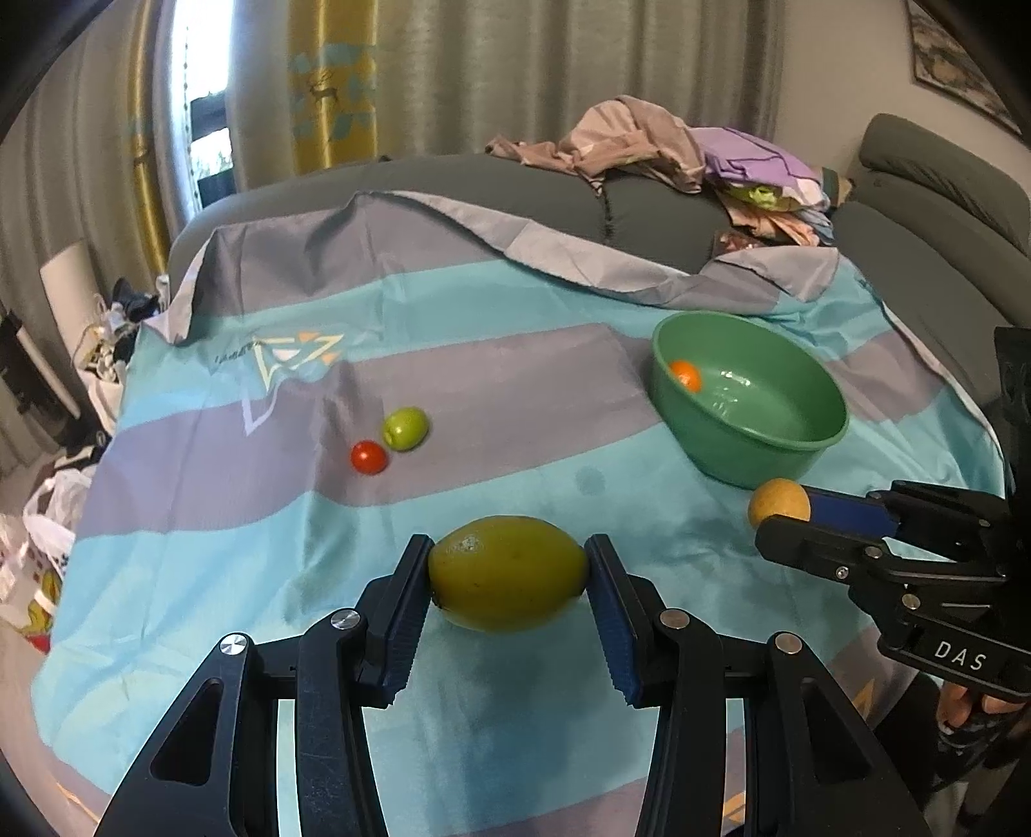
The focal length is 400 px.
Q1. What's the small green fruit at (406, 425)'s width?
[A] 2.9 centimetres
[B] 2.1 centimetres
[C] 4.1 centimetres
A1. C

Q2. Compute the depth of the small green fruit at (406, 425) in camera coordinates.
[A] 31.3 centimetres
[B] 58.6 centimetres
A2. A

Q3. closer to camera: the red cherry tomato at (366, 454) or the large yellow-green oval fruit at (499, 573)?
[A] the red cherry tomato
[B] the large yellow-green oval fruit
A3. B

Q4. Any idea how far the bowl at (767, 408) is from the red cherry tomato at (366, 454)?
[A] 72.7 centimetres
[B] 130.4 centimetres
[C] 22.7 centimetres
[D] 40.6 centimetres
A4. D

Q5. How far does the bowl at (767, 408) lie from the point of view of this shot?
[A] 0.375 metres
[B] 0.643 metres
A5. A

